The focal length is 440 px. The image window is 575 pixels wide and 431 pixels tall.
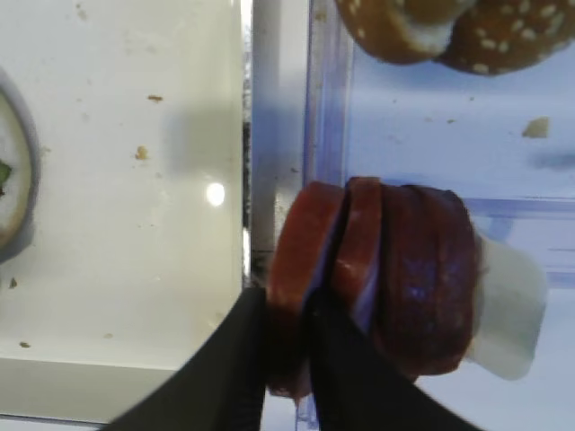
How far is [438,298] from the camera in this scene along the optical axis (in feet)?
0.383

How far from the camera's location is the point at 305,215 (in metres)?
0.117

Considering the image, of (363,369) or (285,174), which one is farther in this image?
(285,174)

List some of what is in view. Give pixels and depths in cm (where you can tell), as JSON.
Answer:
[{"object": "clear rack", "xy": [328, 135]}, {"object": "tray", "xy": [109, 225], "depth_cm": 17.7}, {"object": "pale wedge-shaped stop", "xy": [508, 306], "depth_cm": 12.8}, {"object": "meat patties", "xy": [411, 279], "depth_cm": 11.6}]

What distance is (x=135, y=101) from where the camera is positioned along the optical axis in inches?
6.35

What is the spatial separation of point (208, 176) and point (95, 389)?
10.6 cm

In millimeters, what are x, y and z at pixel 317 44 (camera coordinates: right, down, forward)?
(10, -55, 154)

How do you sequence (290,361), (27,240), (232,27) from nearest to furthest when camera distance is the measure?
(290,361)
(232,27)
(27,240)

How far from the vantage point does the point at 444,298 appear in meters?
0.117

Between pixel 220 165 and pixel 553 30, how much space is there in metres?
0.114

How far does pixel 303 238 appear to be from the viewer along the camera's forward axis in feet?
0.366

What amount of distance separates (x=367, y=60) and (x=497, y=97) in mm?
47

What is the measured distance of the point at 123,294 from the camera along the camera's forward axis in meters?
0.187

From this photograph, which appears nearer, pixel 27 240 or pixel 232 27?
pixel 232 27

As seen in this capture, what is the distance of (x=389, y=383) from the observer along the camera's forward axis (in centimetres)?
7.4

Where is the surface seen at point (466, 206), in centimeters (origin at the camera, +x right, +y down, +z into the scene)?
(6.7, 0.1, 16.8)

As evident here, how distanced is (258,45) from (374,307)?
9.8 centimetres

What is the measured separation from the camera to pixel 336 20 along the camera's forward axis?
0.151m
